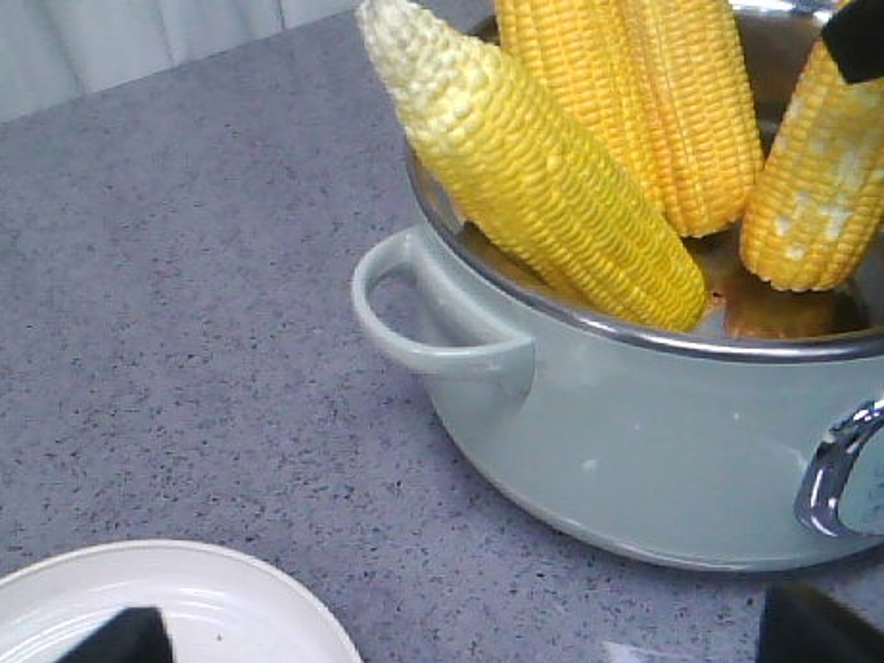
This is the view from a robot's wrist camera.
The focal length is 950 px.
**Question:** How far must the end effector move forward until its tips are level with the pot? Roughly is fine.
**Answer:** 7 in.

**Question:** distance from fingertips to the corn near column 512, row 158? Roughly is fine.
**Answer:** 8 in.

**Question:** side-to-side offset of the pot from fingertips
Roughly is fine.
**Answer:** 3 in right.

